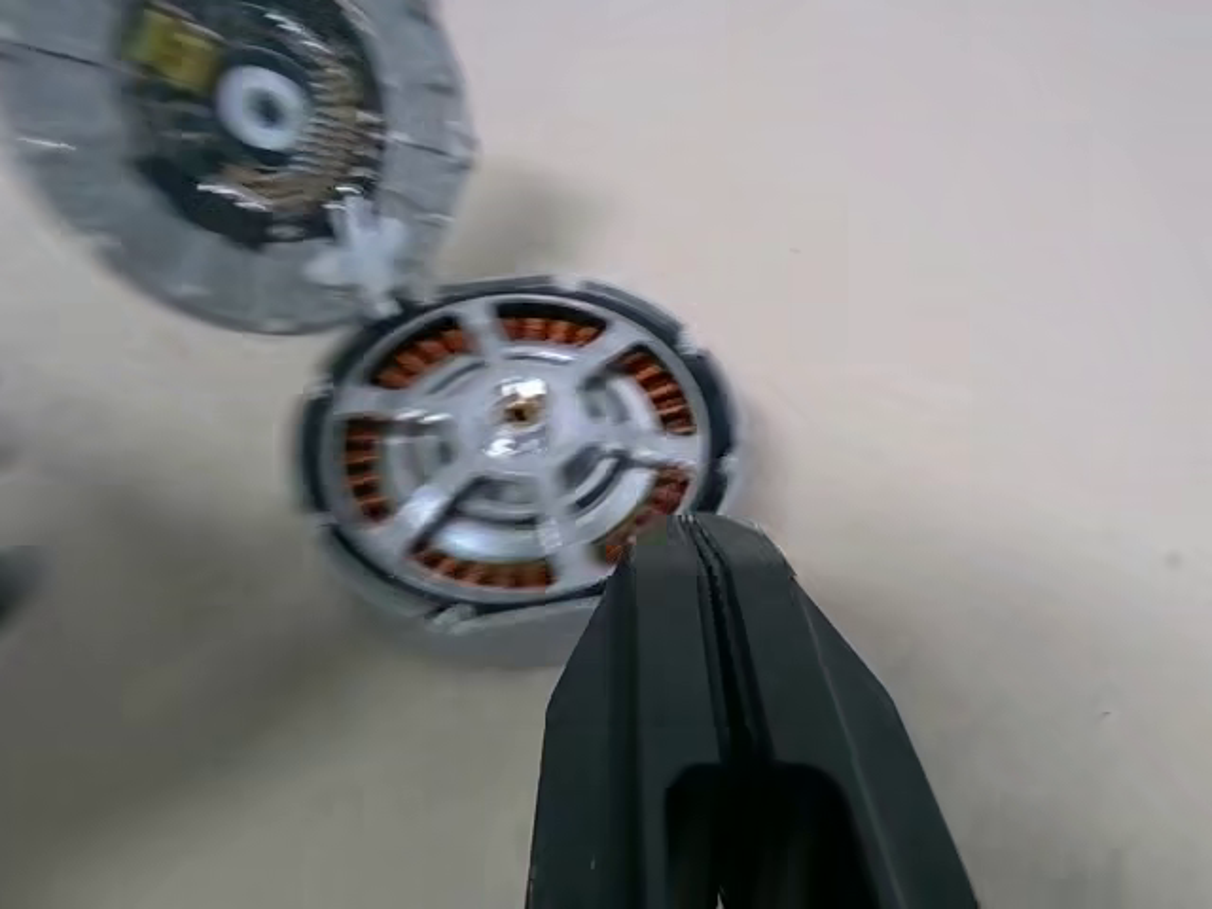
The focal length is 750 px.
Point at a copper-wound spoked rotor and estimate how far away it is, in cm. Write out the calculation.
Location: (499, 436)
Edge pixels: (305, 474), (729, 413)
Size in pixels = sqrt((729 - 305)^2 + (474 - 413)^2) = 428 px
Real size: about 8.7 cm
Distance = focal length * real size / size in pixels = 750 * 8.7 / 428 = 15.2 cm
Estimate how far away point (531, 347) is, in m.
0.169
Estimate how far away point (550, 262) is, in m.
0.213
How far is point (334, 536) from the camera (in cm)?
14.1
